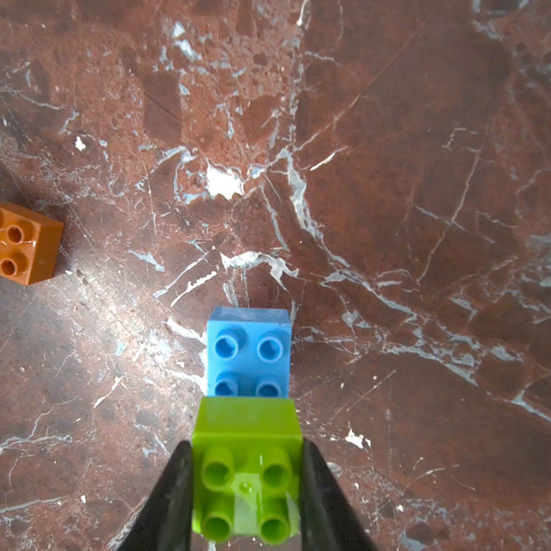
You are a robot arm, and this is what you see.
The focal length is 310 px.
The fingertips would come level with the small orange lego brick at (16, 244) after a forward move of 3.1 in.
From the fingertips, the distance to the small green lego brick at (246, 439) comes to 0.5 in.
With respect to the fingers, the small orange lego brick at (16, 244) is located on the left.
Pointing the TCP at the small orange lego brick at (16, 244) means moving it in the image up.
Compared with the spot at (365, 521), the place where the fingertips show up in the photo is higher.
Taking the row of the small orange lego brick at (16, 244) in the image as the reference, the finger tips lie below it.
